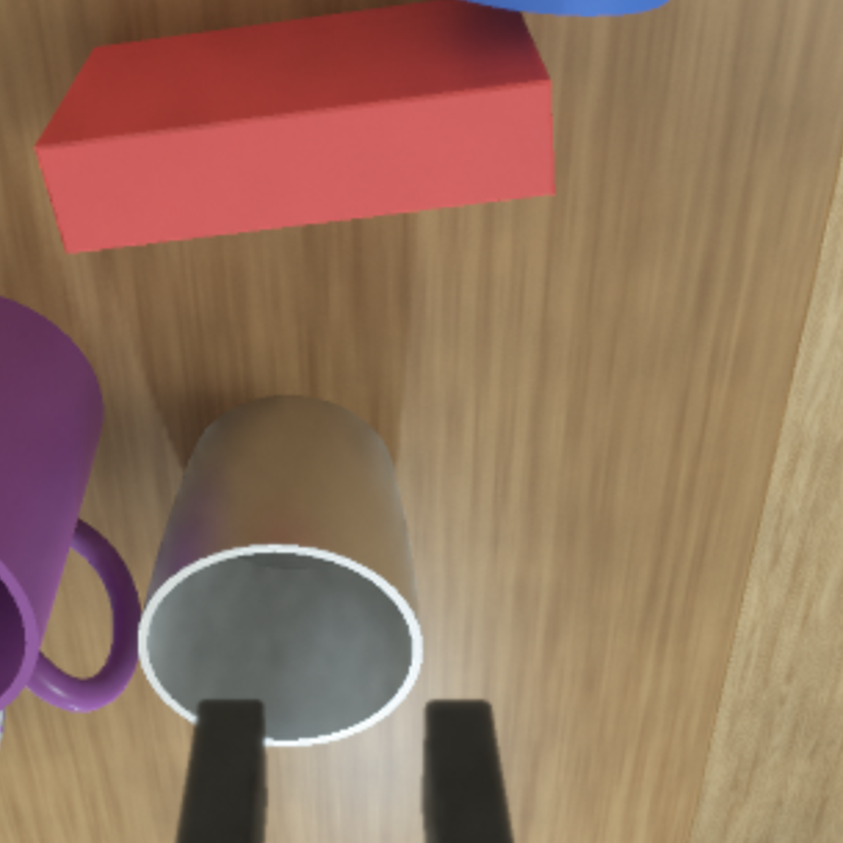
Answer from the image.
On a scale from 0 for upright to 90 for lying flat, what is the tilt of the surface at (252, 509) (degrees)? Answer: around 2 degrees
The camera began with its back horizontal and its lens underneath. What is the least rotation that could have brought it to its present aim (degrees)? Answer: around 36 degrees
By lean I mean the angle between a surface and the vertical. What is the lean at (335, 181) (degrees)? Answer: around 90 degrees
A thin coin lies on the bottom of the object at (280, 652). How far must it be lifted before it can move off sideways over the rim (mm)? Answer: around 73 mm
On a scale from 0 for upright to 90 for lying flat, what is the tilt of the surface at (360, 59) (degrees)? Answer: around 0 degrees
